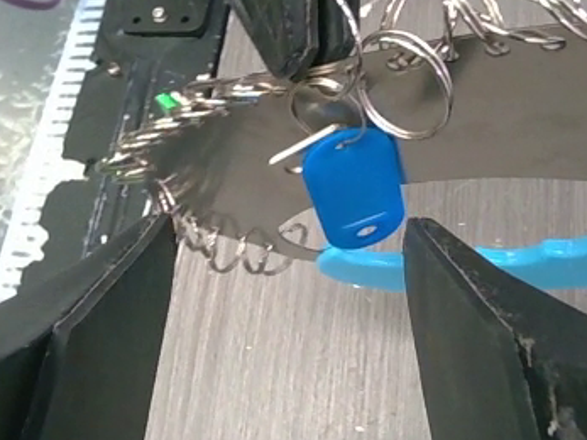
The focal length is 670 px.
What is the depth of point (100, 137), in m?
0.472
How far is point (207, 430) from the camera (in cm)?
37.7
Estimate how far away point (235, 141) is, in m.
0.162
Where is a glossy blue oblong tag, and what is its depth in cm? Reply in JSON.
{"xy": [352, 176], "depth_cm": 14.9}
